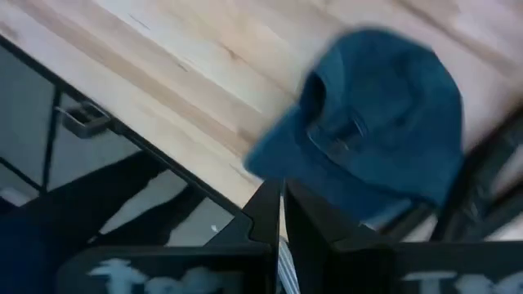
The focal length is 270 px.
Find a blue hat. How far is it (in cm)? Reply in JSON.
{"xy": [364, 141], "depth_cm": 28.3}
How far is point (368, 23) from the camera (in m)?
0.261
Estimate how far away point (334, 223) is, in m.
0.068
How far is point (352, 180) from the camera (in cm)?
29.8
